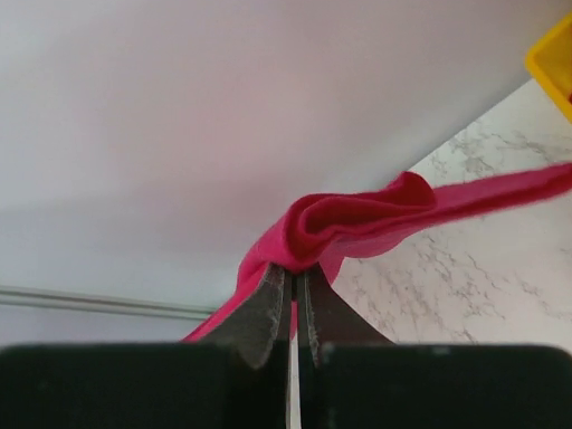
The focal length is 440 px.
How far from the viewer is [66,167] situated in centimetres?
60.4

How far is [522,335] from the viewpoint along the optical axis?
0.480 meters

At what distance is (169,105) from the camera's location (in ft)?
1.727

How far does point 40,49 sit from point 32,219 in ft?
1.142

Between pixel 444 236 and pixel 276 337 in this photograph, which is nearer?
pixel 276 337

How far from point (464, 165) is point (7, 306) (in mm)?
906

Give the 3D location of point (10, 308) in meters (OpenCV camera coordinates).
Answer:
(-0.560, 0.192, 0.909)

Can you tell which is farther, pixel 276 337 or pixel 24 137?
pixel 24 137

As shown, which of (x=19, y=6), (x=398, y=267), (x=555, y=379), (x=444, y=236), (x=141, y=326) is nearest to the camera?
(x=555, y=379)

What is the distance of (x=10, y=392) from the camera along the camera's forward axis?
33mm

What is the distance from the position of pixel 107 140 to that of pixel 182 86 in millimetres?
137

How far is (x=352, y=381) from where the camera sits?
0.106 ft

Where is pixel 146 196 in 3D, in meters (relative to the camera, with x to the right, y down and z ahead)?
(-0.215, -0.029, 0.683)

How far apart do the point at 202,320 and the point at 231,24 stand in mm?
842

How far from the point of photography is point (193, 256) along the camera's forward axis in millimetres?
879

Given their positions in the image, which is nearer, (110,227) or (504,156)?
(504,156)

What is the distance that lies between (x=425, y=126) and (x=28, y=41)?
0.489 meters

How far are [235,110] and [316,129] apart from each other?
116 mm

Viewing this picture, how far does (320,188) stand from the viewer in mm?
715

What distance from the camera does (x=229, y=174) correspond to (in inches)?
25.96

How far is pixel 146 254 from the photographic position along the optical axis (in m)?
0.847

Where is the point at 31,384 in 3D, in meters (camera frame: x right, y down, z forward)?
(-0.019, 0.013, 0.033)

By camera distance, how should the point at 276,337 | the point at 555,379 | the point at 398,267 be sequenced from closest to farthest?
the point at 555,379
the point at 276,337
the point at 398,267
